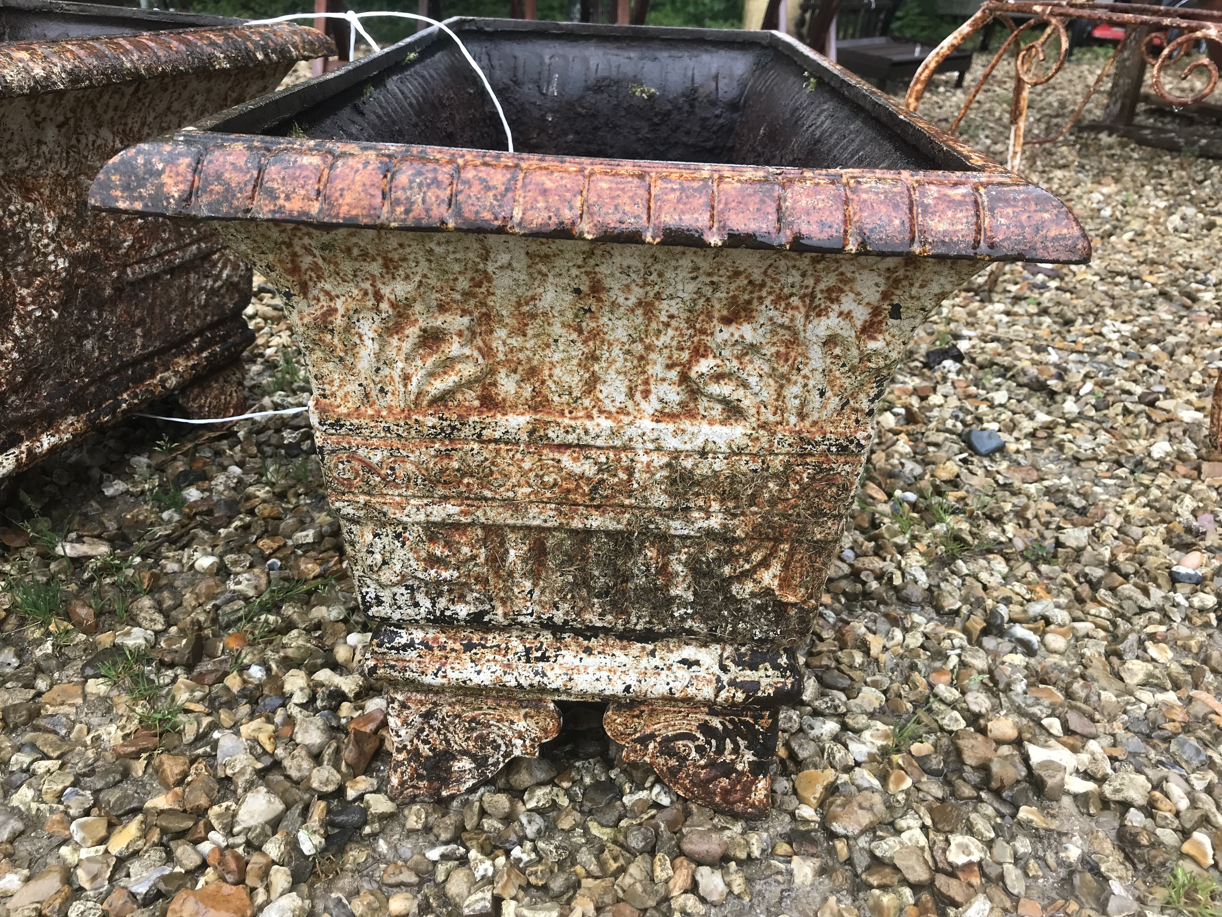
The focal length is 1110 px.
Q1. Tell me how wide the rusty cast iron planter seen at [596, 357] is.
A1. roughly 47.0 cm

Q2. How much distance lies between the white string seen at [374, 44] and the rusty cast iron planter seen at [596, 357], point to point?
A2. roughly 37.6 cm

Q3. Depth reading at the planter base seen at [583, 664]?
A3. roughly 59.7 cm

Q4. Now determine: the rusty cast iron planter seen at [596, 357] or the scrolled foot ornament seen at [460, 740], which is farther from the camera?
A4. the scrolled foot ornament

